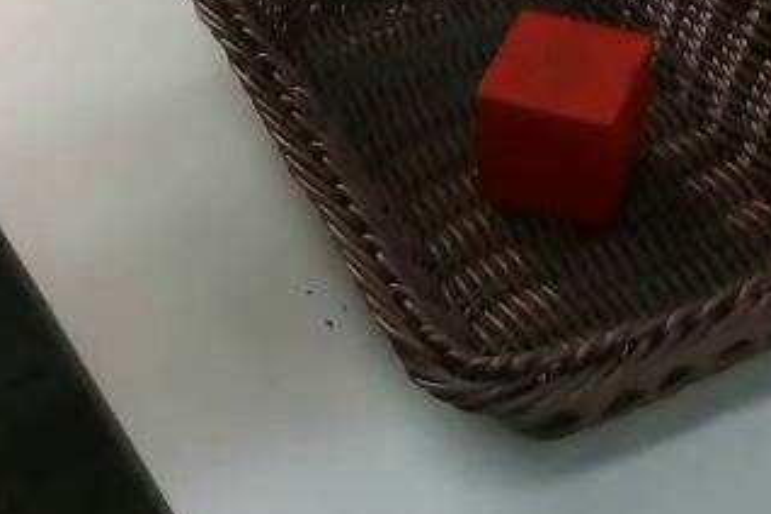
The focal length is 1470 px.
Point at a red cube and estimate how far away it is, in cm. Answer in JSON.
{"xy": [568, 83], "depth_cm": 50.1}
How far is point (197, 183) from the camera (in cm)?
57.1
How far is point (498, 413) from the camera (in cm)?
43.7
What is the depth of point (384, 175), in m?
0.554
